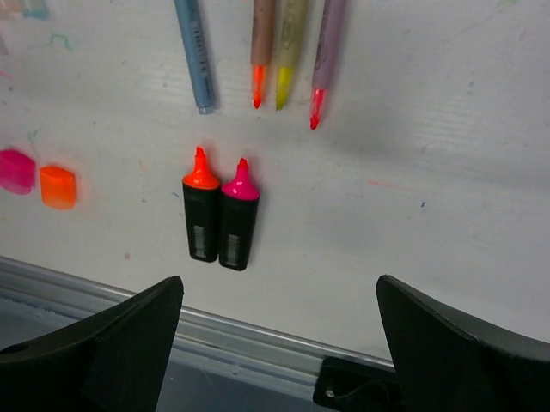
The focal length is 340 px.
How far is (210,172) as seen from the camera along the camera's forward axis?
239 millimetres

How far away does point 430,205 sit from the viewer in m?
0.22

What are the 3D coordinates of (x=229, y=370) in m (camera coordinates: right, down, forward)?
(-0.058, 0.174, 0.368)

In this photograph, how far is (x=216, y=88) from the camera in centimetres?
21.2

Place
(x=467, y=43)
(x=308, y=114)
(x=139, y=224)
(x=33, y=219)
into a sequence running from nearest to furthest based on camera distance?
(x=467, y=43), (x=308, y=114), (x=139, y=224), (x=33, y=219)

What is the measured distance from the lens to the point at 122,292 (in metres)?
0.34

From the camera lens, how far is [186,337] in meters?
0.35

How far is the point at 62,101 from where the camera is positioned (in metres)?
0.24

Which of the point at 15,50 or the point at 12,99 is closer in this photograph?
the point at 15,50

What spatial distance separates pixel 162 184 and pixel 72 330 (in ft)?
0.62

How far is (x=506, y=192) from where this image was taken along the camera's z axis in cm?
20.7

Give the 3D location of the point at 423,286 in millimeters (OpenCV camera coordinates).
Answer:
(108, 57, 258)

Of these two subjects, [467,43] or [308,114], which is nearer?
[467,43]

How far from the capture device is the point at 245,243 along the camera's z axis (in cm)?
25.8

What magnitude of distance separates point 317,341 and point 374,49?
9.92 inches

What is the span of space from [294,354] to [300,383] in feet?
0.14

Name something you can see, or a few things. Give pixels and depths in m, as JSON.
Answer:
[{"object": "highlighters", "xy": [219, 219], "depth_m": 0.253}, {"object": "orange cap", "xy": [59, 185], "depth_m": 0.268}]

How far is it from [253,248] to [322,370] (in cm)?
15.2
